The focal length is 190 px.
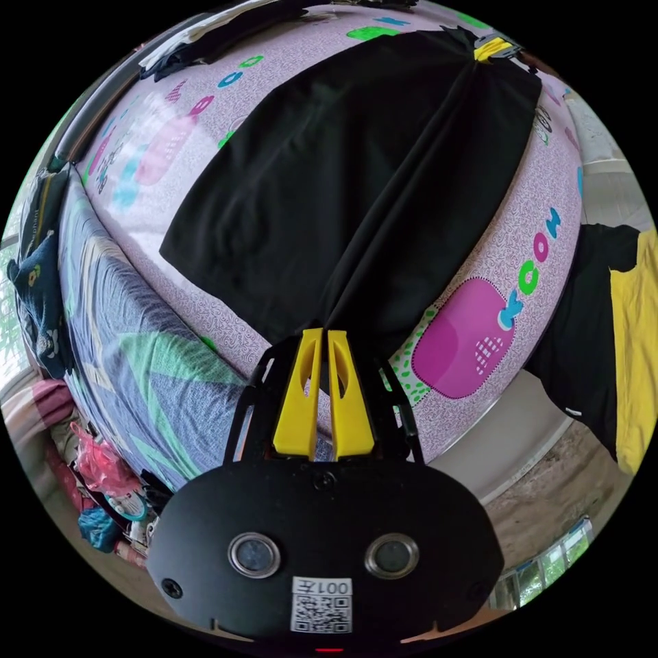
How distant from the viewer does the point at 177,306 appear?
21.3 cm

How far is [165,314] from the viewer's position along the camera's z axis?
0.20 m

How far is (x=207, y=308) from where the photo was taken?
206 mm
